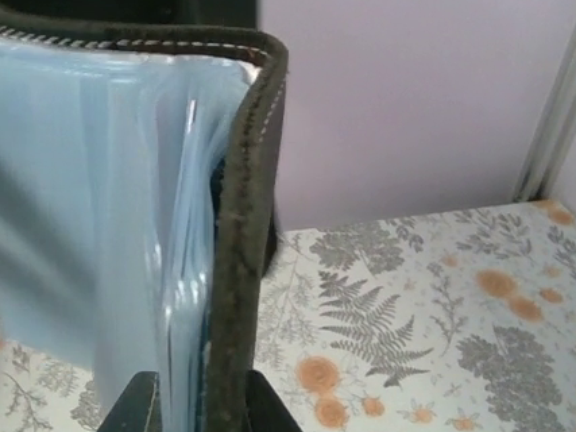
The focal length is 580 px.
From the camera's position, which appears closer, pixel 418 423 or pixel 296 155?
pixel 418 423

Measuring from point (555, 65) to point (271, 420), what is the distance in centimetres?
73.9

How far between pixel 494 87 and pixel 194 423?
0.709 metres

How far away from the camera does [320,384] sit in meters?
0.565

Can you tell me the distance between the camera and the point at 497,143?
77.2cm

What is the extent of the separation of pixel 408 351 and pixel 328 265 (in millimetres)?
134

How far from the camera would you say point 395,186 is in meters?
0.776

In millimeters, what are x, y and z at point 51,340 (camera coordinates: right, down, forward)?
(-61, 33, 143)

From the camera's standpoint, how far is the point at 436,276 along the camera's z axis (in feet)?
2.249

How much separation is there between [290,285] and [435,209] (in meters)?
0.267

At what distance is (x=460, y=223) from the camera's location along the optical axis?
0.755 metres

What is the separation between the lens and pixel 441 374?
23.09 inches

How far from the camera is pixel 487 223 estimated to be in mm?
759

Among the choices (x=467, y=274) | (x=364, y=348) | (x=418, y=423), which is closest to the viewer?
(x=418, y=423)

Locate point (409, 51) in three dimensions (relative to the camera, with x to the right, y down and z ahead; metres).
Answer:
(0.129, -0.179, 0.653)

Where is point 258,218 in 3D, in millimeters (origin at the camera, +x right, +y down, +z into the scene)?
(-4, 0, 71)

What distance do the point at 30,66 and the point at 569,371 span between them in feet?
2.019

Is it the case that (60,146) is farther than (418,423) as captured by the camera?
No

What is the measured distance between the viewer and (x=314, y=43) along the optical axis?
2.018ft

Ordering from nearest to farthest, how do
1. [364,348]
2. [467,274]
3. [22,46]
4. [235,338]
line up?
[235,338] < [22,46] < [364,348] < [467,274]

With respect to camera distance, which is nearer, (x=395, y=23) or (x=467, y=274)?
(x=395, y=23)

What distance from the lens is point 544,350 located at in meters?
0.618

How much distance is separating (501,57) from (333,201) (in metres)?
0.253
